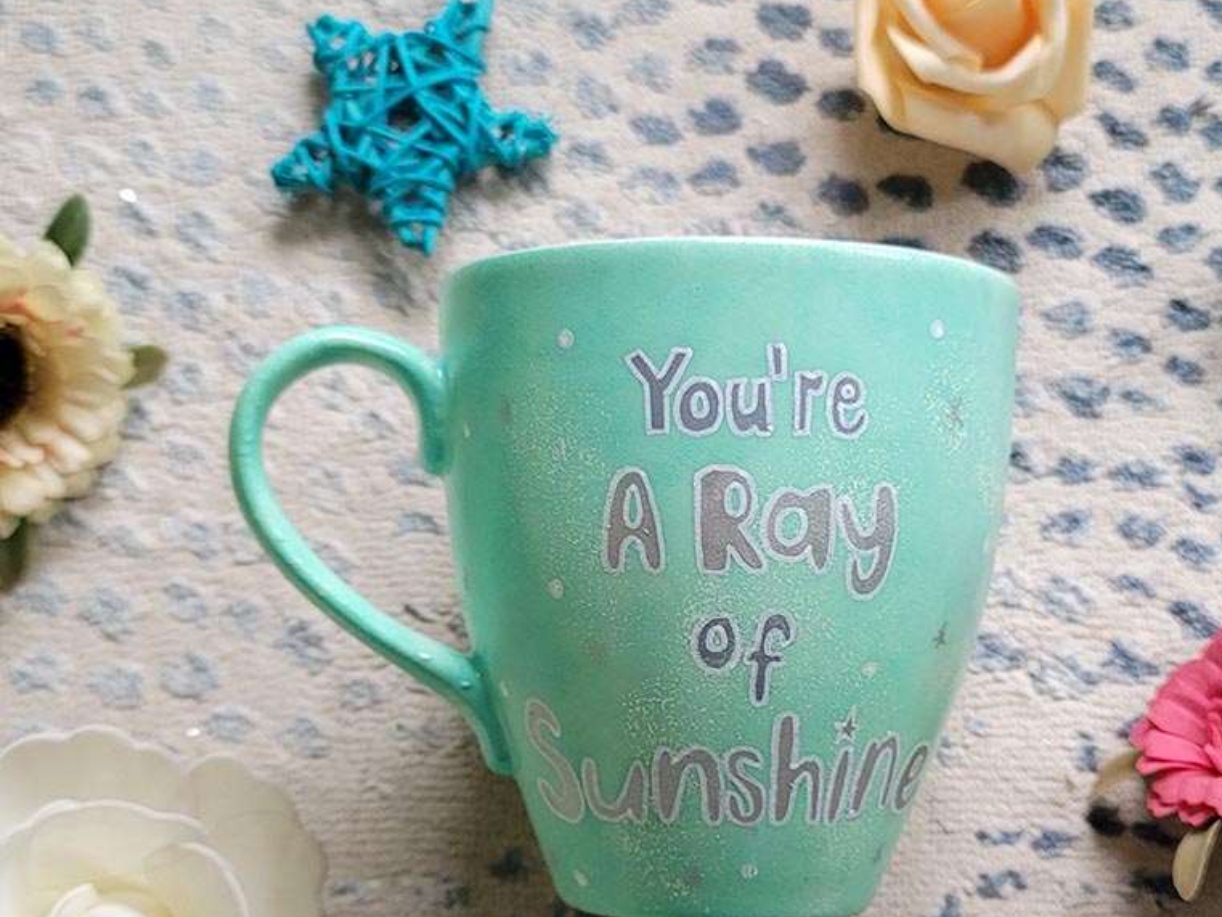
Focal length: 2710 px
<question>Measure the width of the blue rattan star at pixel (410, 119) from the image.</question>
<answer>42 millimetres</answer>
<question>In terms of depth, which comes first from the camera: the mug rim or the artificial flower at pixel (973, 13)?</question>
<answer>The mug rim</answer>
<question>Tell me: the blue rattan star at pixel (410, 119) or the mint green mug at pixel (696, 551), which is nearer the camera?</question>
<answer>The mint green mug</answer>
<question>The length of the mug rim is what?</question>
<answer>87 millimetres</answer>
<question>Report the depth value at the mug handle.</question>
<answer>449 millimetres</answer>
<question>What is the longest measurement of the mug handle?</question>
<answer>79 millimetres</answer>
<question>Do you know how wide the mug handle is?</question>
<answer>33 millimetres</answer>
